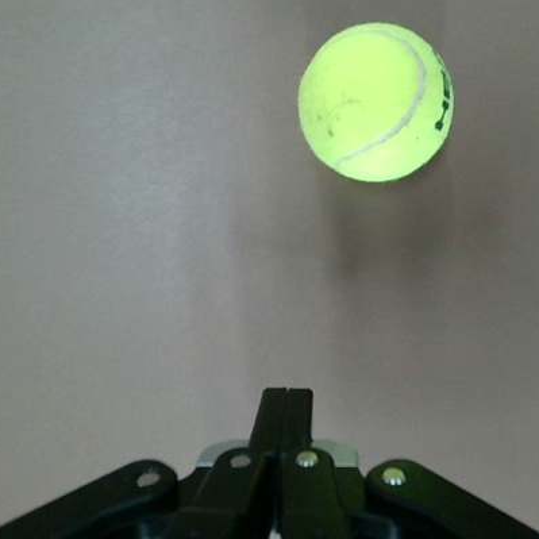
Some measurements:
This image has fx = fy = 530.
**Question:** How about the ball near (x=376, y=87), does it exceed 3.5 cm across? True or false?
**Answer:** true

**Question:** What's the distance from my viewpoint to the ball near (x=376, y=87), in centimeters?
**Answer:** 20.0

